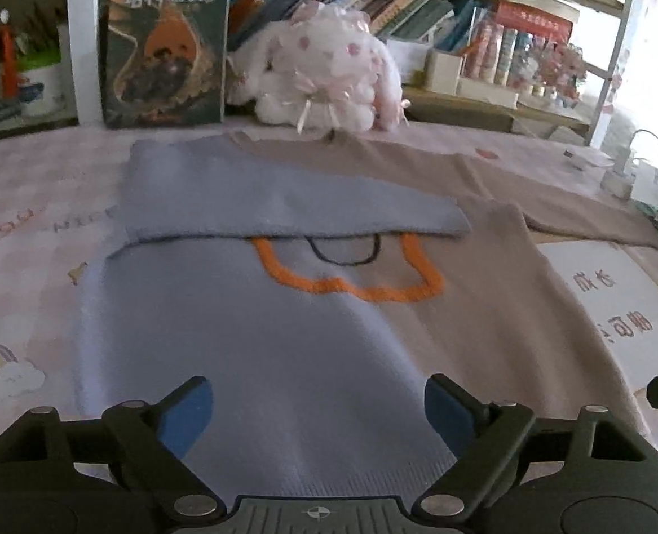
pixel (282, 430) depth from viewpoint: 8 inches
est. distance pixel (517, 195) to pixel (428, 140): 7 inches
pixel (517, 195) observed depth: 19 inches
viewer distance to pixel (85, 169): 16 inches
